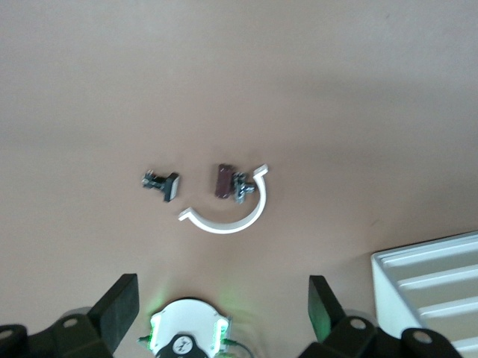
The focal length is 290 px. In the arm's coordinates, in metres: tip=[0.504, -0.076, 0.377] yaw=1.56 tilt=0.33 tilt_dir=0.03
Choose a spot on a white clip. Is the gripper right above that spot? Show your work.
White clip: pixel (216, 227)
Where the gripper would land: (232, 130)
Offset right in the picture ≈ -0.037 m
Offset up in the picture ≈ -0.198 m
Picture right, in the arm's axes = (cos(yaw), sin(yaw)) = (cos(1.56), sin(1.56)) = (0.011, 1.000)
Picture up, in the arm's axes = (-sin(yaw), cos(yaw)) = (-1.000, 0.011)
Move = offset right × picture right + offset up × picture up = -0.037 × (0.011, 1.000) + (-0.198) × (-1.000, 0.011) = (0.198, -0.039) m
New position = tip + move = (0.504, -0.076) + (0.198, -0.039) = (0.702, -0.115) m
Distance to move = √(0.198² + (-0.039)²) = 0.202 m
Lined up (within 0.02 m)? 0.202 ≥ 0.02, so no
